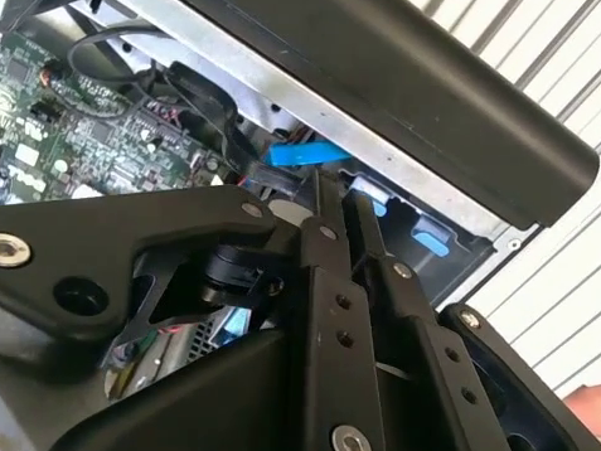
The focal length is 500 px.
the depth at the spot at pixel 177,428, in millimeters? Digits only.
65

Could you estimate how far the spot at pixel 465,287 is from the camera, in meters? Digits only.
0.20

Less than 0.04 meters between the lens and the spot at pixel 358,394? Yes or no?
No

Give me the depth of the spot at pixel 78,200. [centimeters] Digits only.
9

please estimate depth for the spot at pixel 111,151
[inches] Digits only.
13

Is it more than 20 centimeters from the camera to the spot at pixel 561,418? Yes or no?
No

